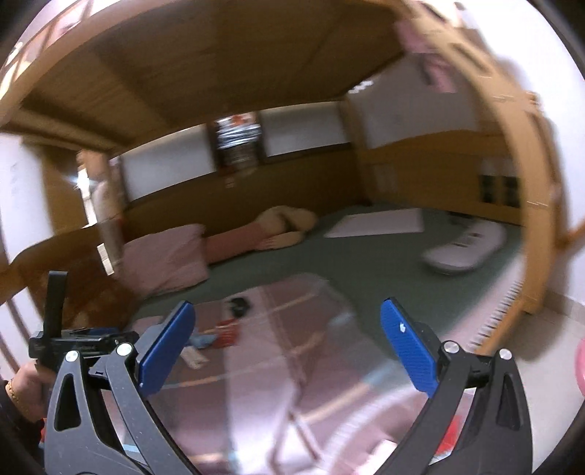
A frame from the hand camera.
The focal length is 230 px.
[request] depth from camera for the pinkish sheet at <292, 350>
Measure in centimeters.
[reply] 46.6
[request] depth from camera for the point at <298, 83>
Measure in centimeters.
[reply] 117.5
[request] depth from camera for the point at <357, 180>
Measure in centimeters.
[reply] 176.7
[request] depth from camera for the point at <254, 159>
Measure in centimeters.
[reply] 169.7
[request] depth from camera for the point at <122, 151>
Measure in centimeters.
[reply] 122.4
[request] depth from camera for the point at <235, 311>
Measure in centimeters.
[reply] 63.5
